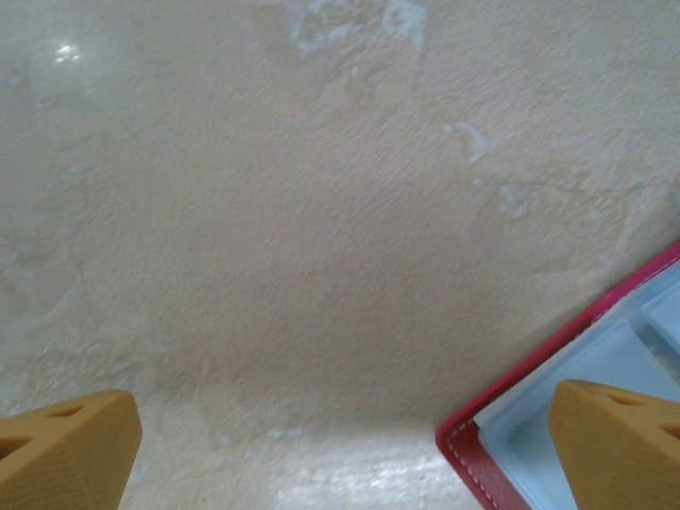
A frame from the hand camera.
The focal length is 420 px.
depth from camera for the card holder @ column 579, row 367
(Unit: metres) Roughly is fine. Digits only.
0.12
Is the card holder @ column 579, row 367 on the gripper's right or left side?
right
